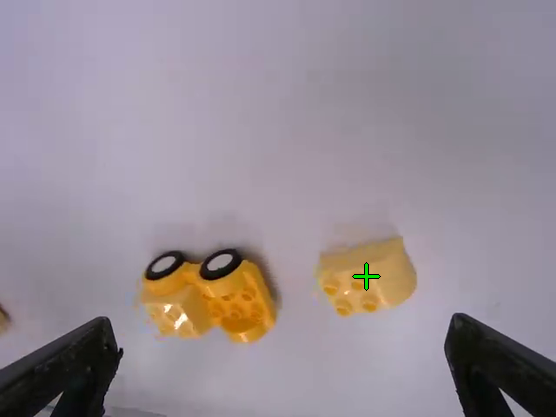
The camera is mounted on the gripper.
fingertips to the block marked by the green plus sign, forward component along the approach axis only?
75 mm ahead.
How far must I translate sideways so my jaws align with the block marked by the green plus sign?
For the block marked by the green plus sign: 44 mm to the right.
